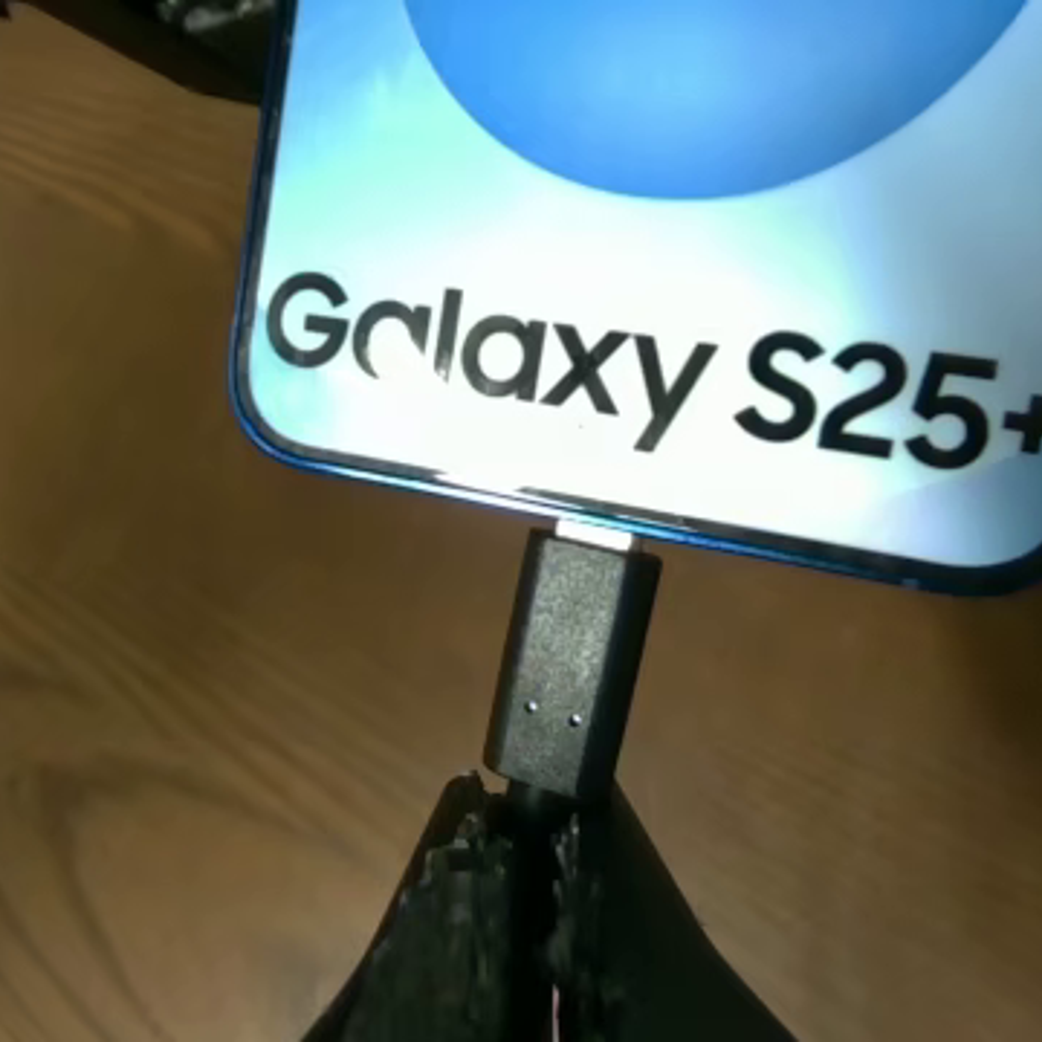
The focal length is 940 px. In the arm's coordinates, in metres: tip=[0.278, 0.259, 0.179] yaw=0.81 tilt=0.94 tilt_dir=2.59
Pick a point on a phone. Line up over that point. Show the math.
Phone: at (701, 259)
Going straight down, the gripper lands at: (694, 954)
Offset right in the picture ≈ 0.027 m
Offset up in the picture ≈ 0.042 m
Picture right, in the arm's axes = (cos(yaw), sin(yaw)) = (cos(0.81), sin(0.81)) = (0.689, 0.724)
Picture up, in the arm's axes = (-sin(yaw), cos(yaw)) = (-0.724, 0.689)
Move = offset right · picture right + offset up · picture up = 0.027 · (0.689, 0.724) + 0.042 · (-0.724, 0.689) = (-0.012, 0.048) m
Goal = tip + move = (0.278, 0.259) + (-0.012, 0.048) = (0.266, 0.307) m
Length of the move = √((-0.012)² + 0.048²) = 0.049 m
Already lined up (within 0.02 m)? 0.049 ≥ 0.02, so no
